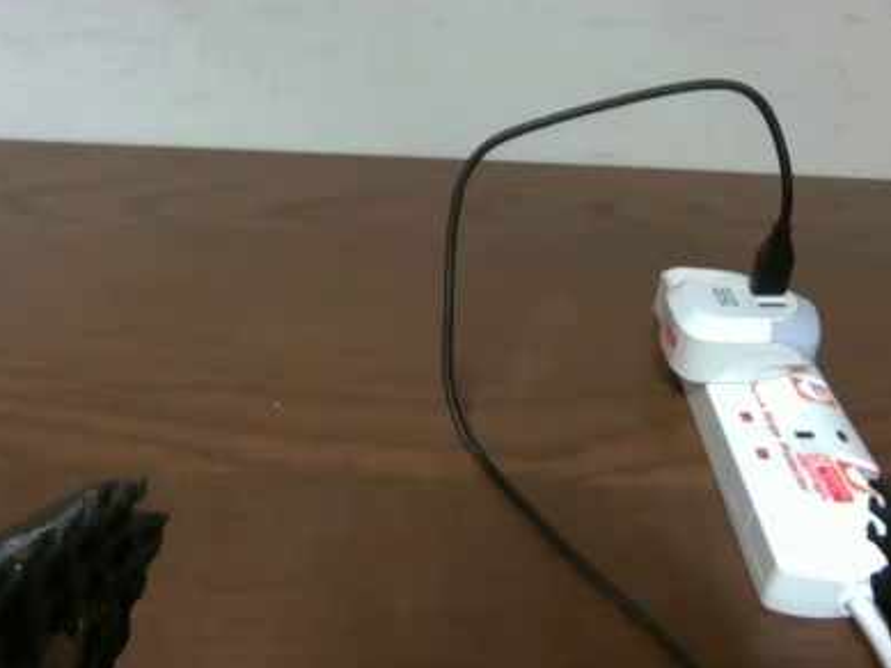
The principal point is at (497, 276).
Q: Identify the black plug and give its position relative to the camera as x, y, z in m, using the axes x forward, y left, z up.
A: (0.349, -0.131, 0.011)
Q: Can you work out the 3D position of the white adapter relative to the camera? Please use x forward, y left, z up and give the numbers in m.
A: (0.336, -0.110, -0.028)
